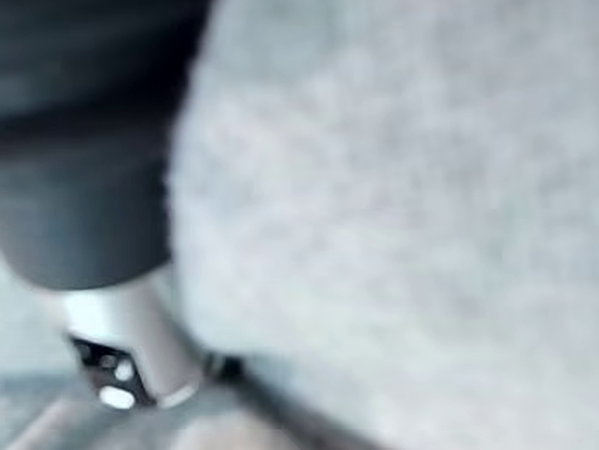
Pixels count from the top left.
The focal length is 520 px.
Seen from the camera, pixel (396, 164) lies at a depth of 6.7 cm.
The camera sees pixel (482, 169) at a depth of 6.3 cm.
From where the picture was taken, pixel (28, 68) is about 5.9 cm away.
